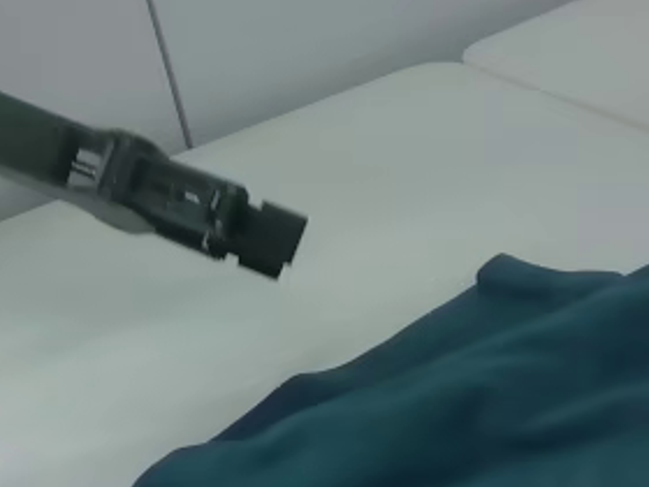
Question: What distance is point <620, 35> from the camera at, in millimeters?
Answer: Maybe 867 millimeters.

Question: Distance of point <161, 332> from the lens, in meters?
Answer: I'd say 0.653 meters.

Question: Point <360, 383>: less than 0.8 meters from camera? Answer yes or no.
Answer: Yes.

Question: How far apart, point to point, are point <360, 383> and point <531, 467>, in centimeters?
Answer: Looks like 9.4 centimeters.

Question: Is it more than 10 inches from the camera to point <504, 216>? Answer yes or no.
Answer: Yes.

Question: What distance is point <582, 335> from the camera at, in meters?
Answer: I'd estimate 0.547 meters.

